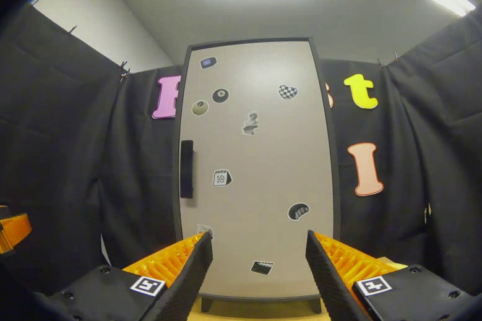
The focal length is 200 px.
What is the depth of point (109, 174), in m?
0.87
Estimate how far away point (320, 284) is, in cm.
9.6
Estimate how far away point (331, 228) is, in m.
0.38
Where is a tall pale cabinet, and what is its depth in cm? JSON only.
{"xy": [258, 173], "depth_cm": 42.2}
